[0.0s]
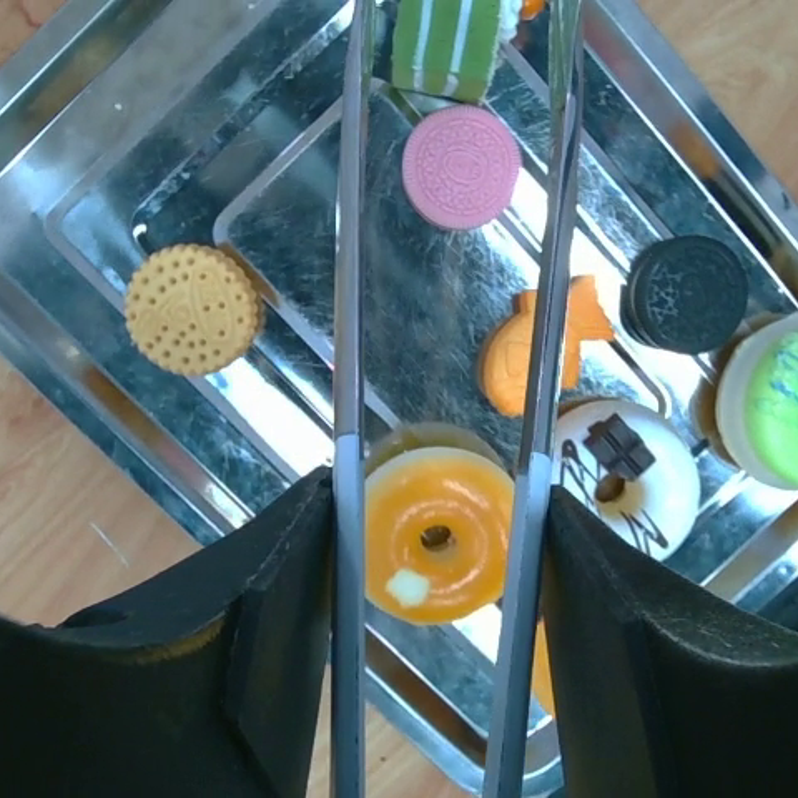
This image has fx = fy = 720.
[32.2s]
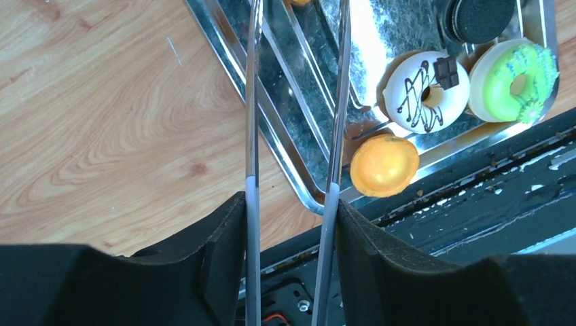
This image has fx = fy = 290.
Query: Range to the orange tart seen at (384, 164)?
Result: 10.2 inches.
